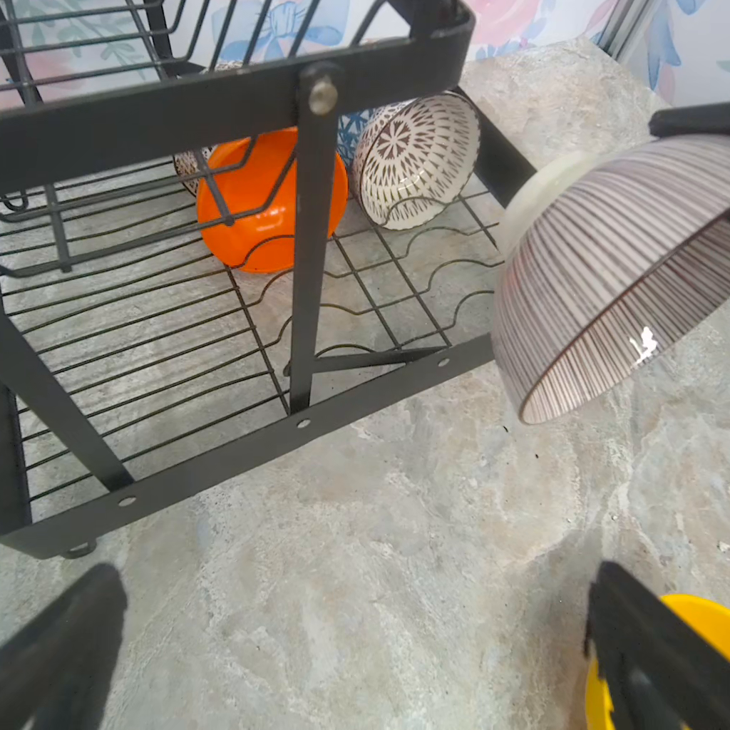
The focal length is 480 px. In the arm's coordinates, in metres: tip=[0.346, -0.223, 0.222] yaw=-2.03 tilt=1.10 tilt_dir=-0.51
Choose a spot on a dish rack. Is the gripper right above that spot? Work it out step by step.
Dish rack: at (142, 117)
Going straight down, the gripper lands at: (313, 654)
Gap right in the picture ≈ -0.052 m
Gap up in the picture ≈ 0.085 m
Picture right, in the arm's axes = (cos(yaw), sin(yaw)) = (cos(-2.03), sin(-2.03)) = (-0.443, -0.896)
Picture up, in the arm's axes = (-sin(yaw), cos(yaw)) = (0.896, -0.443)
Move = gap right × picture right + gap up × picture up = -0.052 × (-0.443, -0.896) + 0.085 × (0.896, -0.443) = (0.099, 0.009) m
Goal = tip + move = (0.346, -0.223) + (0.099, 0.009) = (0.445, -0.214) m
Length of the move = √(0.099² + 0.009²) = 0.099 m
Lined up (within 0.02 m)? 0.099 ≥ 0.02, so no
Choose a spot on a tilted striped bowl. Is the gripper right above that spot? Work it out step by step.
Tilted striped bowl: at (625, 266)
Going straight down, the gripper lands at: (313, 654)
Gap right in the picture ≈ 0.070 m
Gap up in the picture ≈ 0.068 m
Picture right, in the arm's axes = (cos(yaw), sin(yaw)) = (cos(-2.03), sin(-2.03)) = (-0.443, -0.896)
Picture up, in the arm's axes = (-sin(yaw), cos(yaw)) = (0.896, -0.443)
Move = gap right × picture right + gap up × picture up = 0.070 × (-0.443, -0.896) + 0.068 × (0.896, -0.443) = (0.030, -0.093) m
Goal = tip + move = (0.346, -0.223) + (0.030, -0.093) = (0.376, -0.316) m
Length of the move = √(0.030² + (-0.093)²) = 0.098 m
Lined up (within 0.02 m)? 0.098 ≥ 0.02, so no
